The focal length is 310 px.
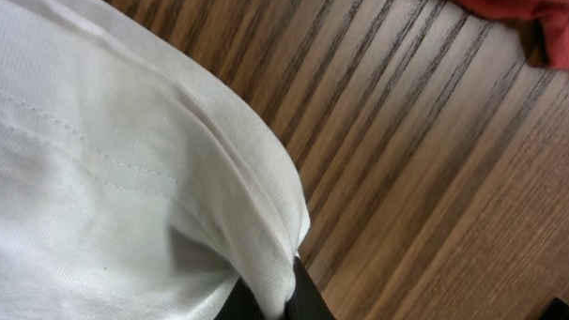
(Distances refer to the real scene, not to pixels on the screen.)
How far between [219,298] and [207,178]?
44mm

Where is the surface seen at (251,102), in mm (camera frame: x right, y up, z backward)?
(-9, 15, -81)

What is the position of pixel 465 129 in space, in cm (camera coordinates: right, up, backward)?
(6.0, 1.0, -10.2)

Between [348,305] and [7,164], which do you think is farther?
[348,305]

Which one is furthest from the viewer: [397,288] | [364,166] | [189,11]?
[397,288]

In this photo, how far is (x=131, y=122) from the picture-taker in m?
0.08

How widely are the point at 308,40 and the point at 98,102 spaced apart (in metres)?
0.06

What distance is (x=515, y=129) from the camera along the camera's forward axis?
0.354 ft

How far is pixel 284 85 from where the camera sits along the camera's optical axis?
82 millimetres

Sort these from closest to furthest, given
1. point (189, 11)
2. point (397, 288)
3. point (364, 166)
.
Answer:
point (189, 11)
point (364, 166)
point (397, 288)

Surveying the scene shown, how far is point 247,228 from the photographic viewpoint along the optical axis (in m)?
0.08

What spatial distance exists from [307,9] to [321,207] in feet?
0.19

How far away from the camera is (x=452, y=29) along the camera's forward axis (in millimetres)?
89

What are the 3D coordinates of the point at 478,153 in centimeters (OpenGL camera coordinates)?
(6.8, 0.2, -10.7)

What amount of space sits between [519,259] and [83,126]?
6.76 inches

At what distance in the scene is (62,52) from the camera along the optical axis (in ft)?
0.23

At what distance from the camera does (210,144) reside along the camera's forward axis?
3.20 inches

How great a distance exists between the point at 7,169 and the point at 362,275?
11.3cm

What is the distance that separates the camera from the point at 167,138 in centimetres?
8.1

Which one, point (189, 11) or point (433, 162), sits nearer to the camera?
point (189, 11)

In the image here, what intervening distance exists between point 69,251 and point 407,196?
0.11 metres

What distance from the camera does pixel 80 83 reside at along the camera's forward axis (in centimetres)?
7.3

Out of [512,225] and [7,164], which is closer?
[7,164]
